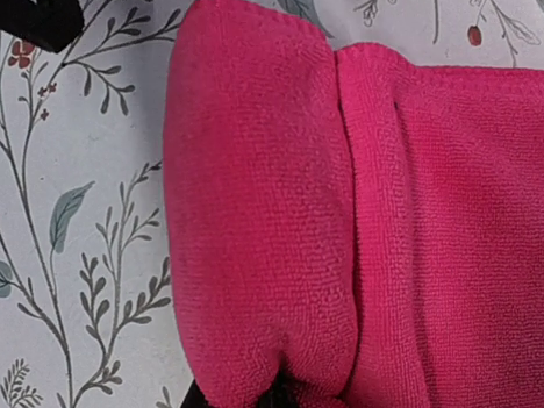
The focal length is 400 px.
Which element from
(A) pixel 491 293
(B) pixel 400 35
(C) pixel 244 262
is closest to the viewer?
(C) pixel 244 262

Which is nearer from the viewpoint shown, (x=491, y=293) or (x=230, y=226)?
(x=230, y=226)

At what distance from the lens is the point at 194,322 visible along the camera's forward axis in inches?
3.03

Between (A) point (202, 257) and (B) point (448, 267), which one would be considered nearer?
(A) point (202, 257)

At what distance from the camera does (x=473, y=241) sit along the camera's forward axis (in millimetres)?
103

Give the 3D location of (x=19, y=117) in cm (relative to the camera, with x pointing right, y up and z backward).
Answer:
(-10.0, 3.3, -13.2)

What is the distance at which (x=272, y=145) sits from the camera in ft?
0.261

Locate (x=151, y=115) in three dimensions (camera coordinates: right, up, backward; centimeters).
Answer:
(-4.0, 3.0, -12.6)

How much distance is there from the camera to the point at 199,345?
0.251ft

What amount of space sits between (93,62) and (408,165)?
115mm

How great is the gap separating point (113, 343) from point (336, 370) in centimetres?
7.5

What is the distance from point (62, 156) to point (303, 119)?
93 millimetres

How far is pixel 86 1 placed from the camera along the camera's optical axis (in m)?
0.134

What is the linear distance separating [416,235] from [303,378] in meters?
0.048

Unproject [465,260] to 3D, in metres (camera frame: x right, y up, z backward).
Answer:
(0.055, -0.016, -0.103)

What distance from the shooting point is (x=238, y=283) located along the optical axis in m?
0.076

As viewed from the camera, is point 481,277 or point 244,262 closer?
point 244,262

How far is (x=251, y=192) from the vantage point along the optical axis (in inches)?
3.04

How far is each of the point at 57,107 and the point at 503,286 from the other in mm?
162

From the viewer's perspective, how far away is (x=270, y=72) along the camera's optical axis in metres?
0.083

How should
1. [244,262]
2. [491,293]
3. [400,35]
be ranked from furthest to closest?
[400,35] → [491,293] → [244,262]

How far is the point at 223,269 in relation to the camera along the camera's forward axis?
7.6cm

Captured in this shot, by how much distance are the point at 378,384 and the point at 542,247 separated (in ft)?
0.205
